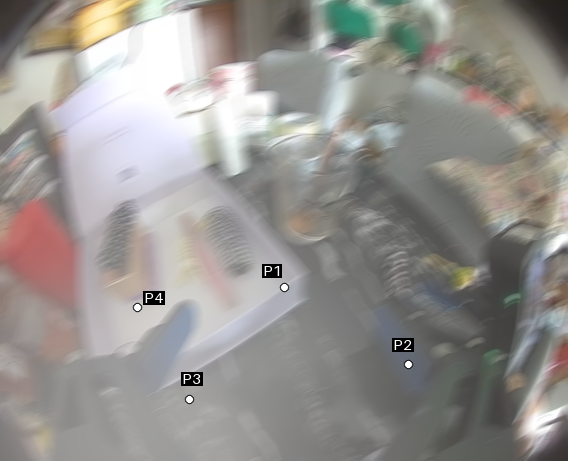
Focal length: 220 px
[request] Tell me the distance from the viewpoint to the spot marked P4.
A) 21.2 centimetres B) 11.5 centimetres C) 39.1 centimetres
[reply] A
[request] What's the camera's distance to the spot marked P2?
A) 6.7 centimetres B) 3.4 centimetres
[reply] A
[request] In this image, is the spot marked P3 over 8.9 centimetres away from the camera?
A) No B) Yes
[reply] B
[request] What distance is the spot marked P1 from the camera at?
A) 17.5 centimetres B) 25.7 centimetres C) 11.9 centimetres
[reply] A
